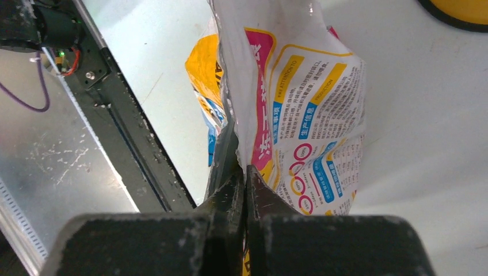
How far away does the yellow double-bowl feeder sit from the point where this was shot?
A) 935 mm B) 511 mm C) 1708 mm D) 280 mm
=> D)
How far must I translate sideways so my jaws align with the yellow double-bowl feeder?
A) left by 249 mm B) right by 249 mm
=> B)
